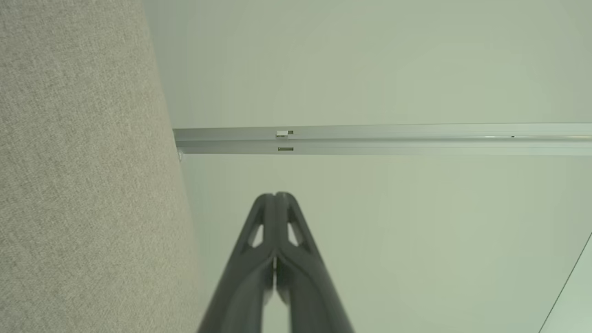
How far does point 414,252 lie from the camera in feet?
2.722

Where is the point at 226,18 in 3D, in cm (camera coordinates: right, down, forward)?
(-11.9, -25.5, 58.4)

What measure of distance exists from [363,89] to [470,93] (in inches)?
7.73

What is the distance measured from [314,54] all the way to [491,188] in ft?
1.557

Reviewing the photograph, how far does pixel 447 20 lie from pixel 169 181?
1.722ft

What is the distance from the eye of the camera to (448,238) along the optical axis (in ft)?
2.654

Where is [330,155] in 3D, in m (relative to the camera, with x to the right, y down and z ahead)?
(0.071, -0.021, 0.721)

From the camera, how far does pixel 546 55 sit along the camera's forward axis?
24.51 inches

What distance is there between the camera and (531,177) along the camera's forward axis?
737 millimetres

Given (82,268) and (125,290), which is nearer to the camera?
(82,268)

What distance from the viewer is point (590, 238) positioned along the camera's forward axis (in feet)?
2.604

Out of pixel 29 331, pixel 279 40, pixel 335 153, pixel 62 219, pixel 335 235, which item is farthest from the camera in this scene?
pixel 335 235

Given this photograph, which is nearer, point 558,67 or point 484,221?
point 558,67

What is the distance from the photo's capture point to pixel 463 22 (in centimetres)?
59.7

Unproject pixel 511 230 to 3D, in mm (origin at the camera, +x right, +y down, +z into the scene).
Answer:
(490, 148, 797)

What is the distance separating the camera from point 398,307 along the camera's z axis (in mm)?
917

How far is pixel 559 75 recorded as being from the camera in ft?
2.095

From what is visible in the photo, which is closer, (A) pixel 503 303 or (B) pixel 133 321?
(B) pixel 133 321

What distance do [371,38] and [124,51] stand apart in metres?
0.450

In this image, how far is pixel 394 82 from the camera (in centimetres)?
64.5

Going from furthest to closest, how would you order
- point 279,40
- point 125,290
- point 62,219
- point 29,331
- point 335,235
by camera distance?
point 335,235 > point 279,40 > point 125,290 > point 62,219 > point 29,331

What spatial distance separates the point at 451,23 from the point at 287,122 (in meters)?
0.327

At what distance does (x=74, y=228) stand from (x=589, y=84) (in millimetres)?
829
